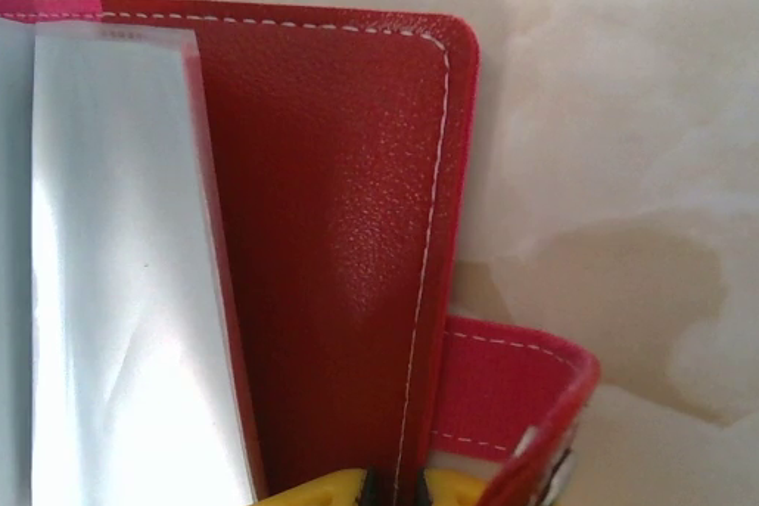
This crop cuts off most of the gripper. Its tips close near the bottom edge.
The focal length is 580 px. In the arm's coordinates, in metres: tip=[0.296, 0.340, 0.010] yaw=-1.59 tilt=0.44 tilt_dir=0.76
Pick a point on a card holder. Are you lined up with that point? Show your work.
Card holder: pixel (335, 213)
Where the gripper would land: (397, 497)
Offset right in the image ~ -0.009 m
Offset up in the image ~ 0.045 m
Image right, in the arm's axes = (cos(yaw), sin(yaw)) = (cos(-1.59), sin(-1.59)) = (-0.019, -1.000)
Image up, in the arm's axes = (-sin(yaw), cos(yaw)) = (1.000, -0.019)
Move = offset right * image right + offset up * image up = -0.009 * (-0.019, -1.000) + 0.045 * (1.000, -0.019) = (0.045, 0.008) m
Target = tip + move = (0.296, 0.340) + (0.045, 0.008) = (0.341, 0.348) m
Length of the move = sqrt(0.045**2 + 0.008**2) = 0.046 m
Lined up (within 0.02 m)? 0.046 >= 0.02, so no
